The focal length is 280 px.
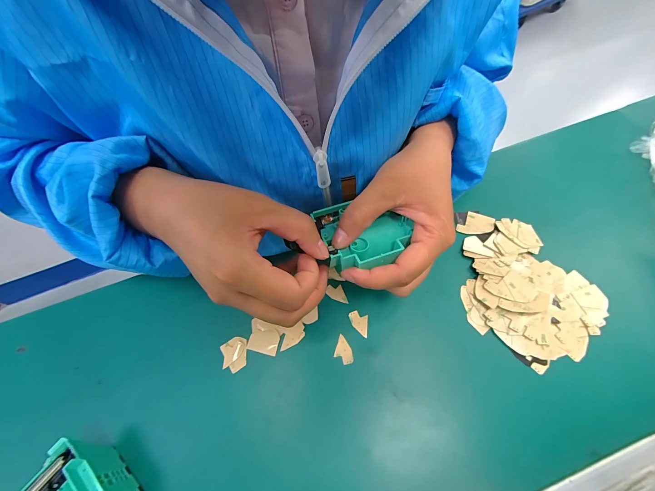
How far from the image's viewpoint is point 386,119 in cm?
20.5

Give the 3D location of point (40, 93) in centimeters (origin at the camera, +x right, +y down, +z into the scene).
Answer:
(-18.9, -10.0, 18.4)

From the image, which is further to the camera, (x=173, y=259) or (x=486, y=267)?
(x=486, y=267)

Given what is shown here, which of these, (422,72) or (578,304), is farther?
(578,304)

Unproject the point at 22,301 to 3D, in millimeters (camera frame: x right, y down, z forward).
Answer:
(-1118, 207, 1024)

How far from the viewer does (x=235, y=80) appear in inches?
7.22

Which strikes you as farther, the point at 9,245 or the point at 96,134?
the point at 9,245

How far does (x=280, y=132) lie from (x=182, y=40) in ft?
0.249

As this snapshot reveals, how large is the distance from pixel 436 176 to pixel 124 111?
0.742 feet

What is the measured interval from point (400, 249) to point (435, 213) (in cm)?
3.6

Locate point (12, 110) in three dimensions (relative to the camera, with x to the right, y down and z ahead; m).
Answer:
(-0.214, -0.092, 0.190)

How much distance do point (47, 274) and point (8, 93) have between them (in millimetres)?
1158

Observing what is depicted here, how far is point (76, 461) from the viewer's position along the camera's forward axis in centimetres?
20.4

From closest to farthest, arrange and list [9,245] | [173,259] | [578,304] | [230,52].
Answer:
[230,52]
[173,259]
[578,304]
[9,245]

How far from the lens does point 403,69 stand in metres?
0.192

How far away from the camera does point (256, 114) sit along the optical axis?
7.73 inches

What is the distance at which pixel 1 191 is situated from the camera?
0.794 ft

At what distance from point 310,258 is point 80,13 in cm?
18.1

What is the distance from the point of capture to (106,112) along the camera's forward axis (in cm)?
19.2

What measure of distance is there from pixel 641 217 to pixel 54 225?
0.580 meters

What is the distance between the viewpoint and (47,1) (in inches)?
5.81

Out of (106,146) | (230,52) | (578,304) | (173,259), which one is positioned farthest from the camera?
(578,304)

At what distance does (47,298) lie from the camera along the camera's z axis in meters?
1.052
